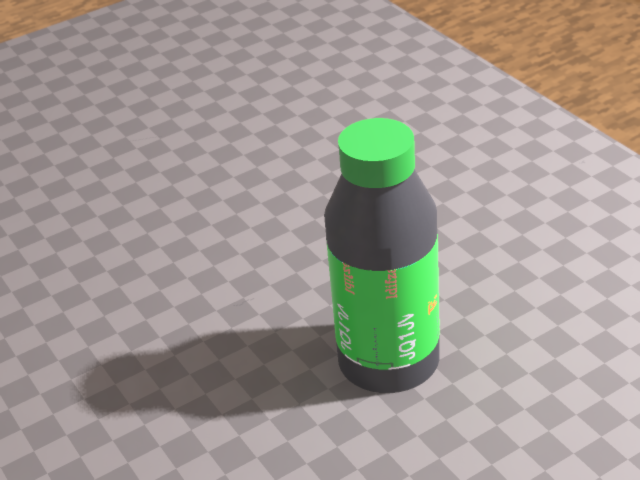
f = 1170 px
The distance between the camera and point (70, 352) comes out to 55 cm.
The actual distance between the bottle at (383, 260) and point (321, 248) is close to 13 cm.
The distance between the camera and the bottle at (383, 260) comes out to 47 cm.
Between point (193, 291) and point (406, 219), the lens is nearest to point (406, 219).
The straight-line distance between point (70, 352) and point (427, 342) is 17 cm.
